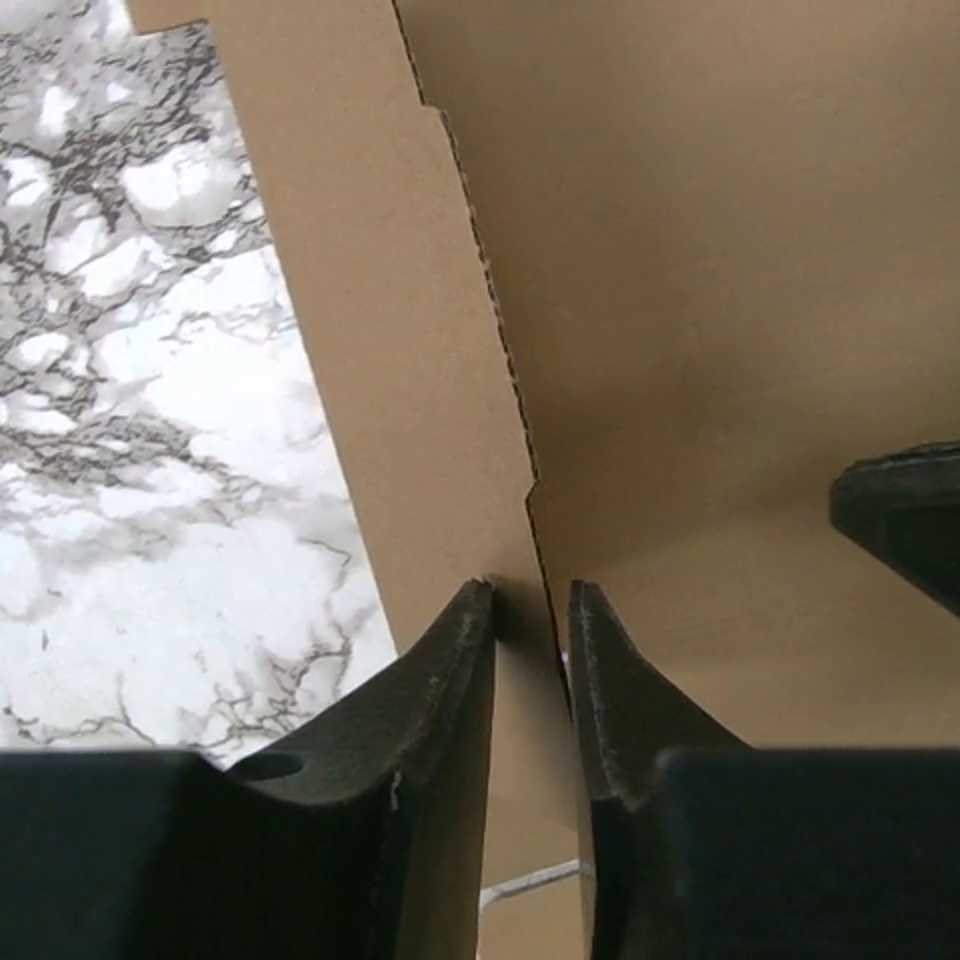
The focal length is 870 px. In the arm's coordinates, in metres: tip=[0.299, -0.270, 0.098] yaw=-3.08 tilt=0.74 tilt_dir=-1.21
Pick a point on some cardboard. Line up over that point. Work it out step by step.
Cardboard: at (777, 191)
Where the gripper would land: (626, 512)
Offset right in the image ≈ 0.036 m
Offset up in the image ≈ 0.078 m
Image right, in the arm's axes = (cos(yaw), sin(yaw)) = (cos(-3.08), sin(-3.08)) = (-0.998, -0.062)
Image up, in the arm's axes = (-sin(yaw), cos(yaw)) = (0.062, -0.998)
Move = offset right * image right + offset up * image up = 0.036 * (-0.998, -0.062) + 0.078 * (0.062, -0.998) = (-0.031, -0.080) m
Goal = tip + move = (0.299, -0.270) + (-0.031, -0.080) = (0.268, -0.350) m
Length of the move = sqrt((-0.031)^2 + (-0.080)^2) = 0.086 m
Lined up before moving (within 0.02 m)? 0.086 >= 0.02, so no
